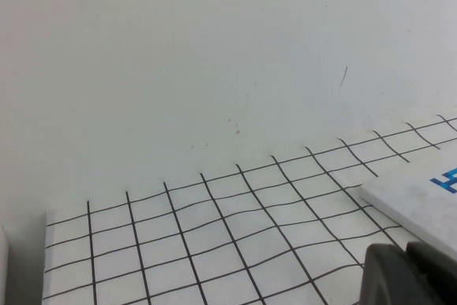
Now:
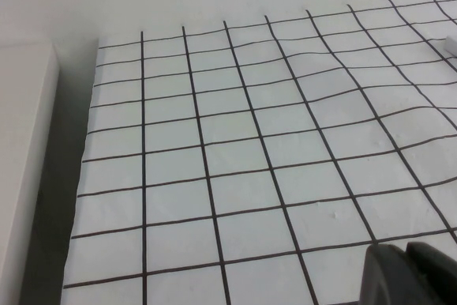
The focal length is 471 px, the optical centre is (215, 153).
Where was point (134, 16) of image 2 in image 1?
[79, 190]
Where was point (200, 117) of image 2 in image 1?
[151, 297]
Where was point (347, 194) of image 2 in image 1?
out of view
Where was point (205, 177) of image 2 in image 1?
out of view
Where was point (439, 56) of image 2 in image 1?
[356, 205]
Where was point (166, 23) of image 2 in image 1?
[111, 191]
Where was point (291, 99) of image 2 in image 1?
[234, 267]
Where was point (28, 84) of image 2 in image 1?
out of view
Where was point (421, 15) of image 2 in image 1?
[335, 161]
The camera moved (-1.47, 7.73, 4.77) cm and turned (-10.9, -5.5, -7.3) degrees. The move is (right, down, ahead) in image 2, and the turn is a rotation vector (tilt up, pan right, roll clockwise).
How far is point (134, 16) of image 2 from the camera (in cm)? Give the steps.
In image 1: (79, 190)
Lens distortion: small
Without the rotation = (79, 190) rotated by (10.9, 5.5, 7.3) degrees = (128, 86)
Shift in y = 86 − 16 = 70 px
Pixels from centre = 86 − 153 = -67 px
Depth = (focal length × move down − pixels from centre × move ahead) / shift = (471 × 7.73 − (-67) × 4.77) / 70 = (3640.83 − (-319.59)) / 70 = 3960.42 / 70 = 56.6 cm
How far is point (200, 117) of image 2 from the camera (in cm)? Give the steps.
In image 1: (151, 297)
Lens distortion: small
Without the rotation = (151, 297) rotated by (10.9, 5.5, 7.3) degrees = (187, 197)
Shift in y = 197 − 117 = 80 px
Pixels from centre = 197 − 153 = 44 px
Depth = (focal length × move down − pixels from centre × move ahead) / shift = (471 × 7.73 − 44 × 4.77) / 80 = (3640.83 − 209.88) / 80 = 3430.95 / 80 = 42.9 cm
